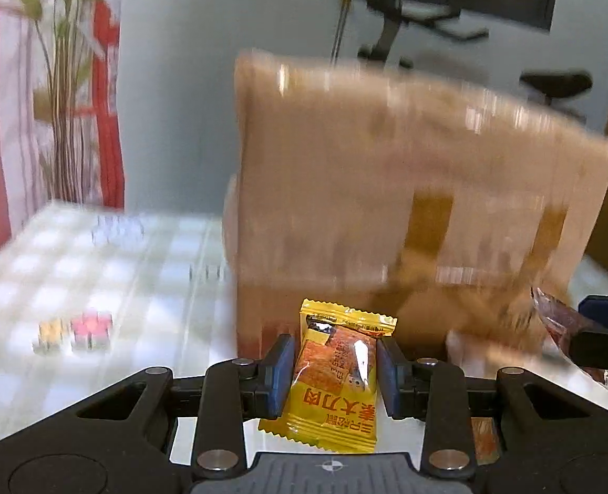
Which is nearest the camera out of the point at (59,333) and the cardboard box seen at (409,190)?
The cardboard box seen at (409,190)
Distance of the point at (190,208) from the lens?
54.4 inches
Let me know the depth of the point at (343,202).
9.1 inches
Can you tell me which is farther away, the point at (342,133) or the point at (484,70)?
The point at (484,70)
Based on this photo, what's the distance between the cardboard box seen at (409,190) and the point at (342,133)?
2.2 inches
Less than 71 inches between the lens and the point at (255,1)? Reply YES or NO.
YES
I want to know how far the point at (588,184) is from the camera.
9.7 inches
